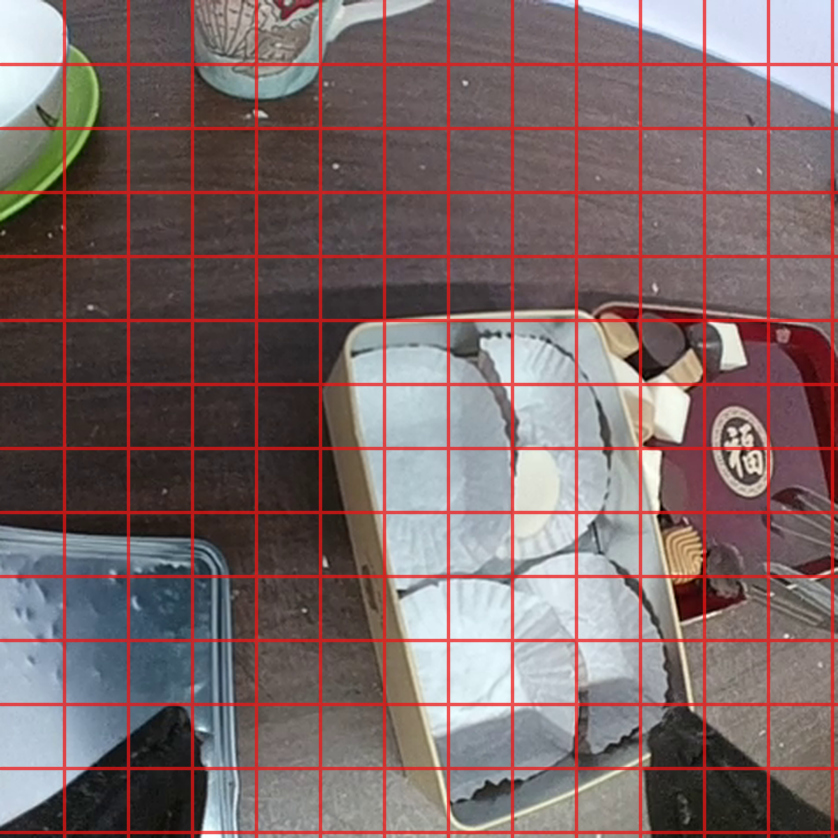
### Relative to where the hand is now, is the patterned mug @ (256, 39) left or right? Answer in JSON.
{"estimate": "left"}

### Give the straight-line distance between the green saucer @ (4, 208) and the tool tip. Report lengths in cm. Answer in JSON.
{"estimate_cm": 28}

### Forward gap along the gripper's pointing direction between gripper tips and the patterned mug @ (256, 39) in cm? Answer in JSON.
{"estimate_cm": 24}

